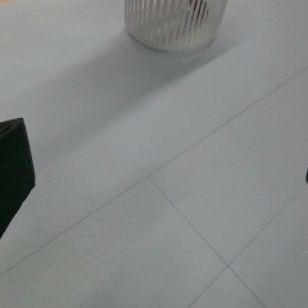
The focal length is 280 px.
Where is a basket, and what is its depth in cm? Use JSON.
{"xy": [176, 22], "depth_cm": 29.8}
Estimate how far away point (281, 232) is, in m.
0.223
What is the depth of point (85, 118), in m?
0.263
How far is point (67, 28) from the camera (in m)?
0.337
